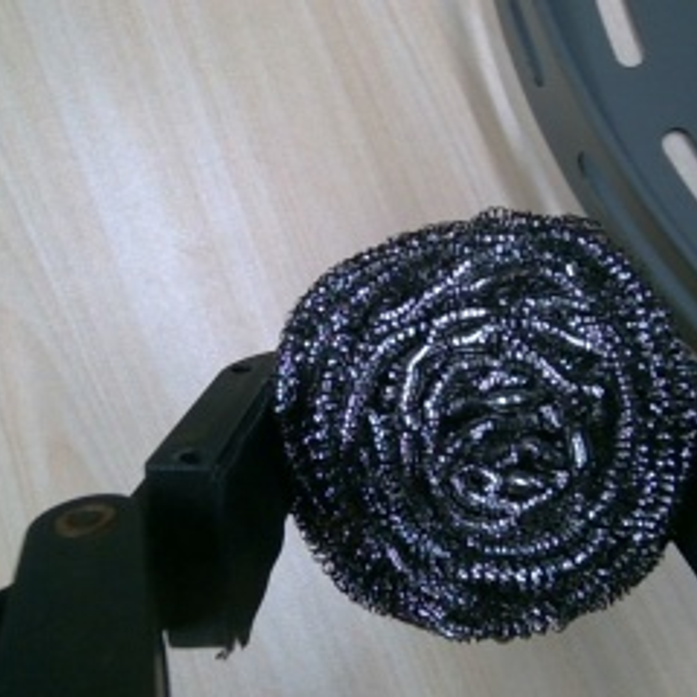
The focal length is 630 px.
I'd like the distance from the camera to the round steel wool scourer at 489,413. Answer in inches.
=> Roughly 2.6 inches.
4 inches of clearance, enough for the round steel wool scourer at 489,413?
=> yes
